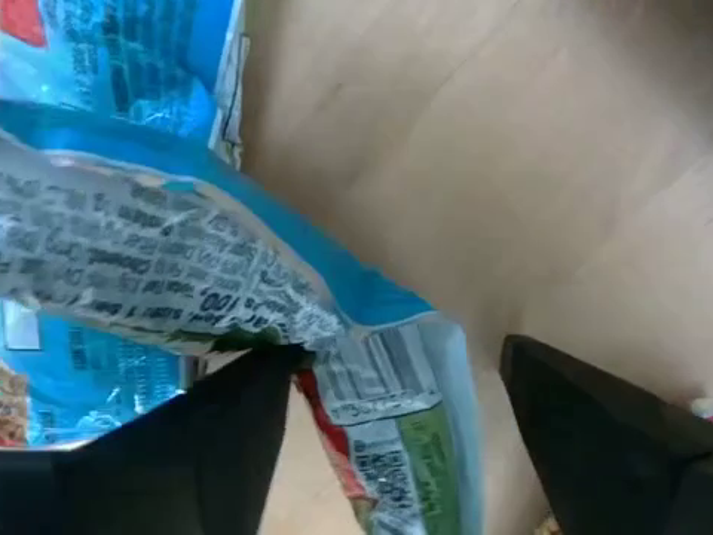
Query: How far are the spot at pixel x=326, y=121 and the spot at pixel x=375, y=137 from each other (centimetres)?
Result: 1.0 cm.
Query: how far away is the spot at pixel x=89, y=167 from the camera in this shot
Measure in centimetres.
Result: 6.8 cm.
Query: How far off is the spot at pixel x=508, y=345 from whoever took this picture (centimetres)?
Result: 10.3 cm.
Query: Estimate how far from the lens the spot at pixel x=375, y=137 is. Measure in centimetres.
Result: 9.8 cm.
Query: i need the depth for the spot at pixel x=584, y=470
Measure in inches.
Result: 2.9 in.
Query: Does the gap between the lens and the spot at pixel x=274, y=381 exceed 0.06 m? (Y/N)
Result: Y.
